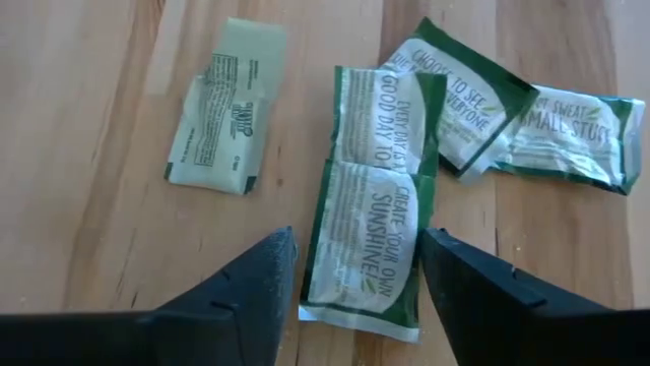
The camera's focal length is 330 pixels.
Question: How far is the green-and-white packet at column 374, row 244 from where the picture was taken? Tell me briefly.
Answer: Close to 106 mm.

